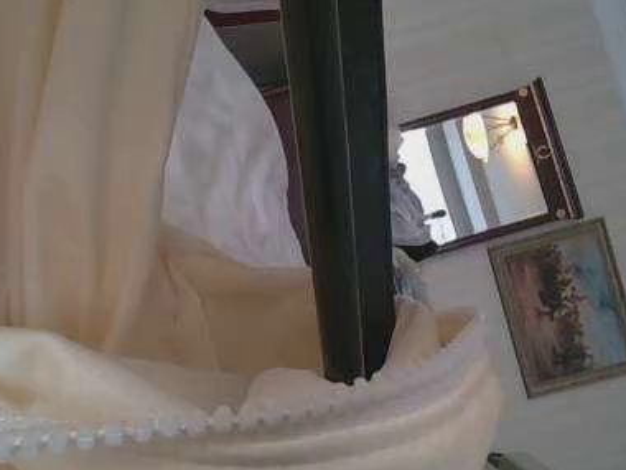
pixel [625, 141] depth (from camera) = 334 cm.
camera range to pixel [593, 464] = 316 cm.
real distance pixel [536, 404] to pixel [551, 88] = 166 cm.
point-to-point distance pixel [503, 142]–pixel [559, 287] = 80 cm.
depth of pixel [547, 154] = 331 cm.
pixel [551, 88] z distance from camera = 341 cm.
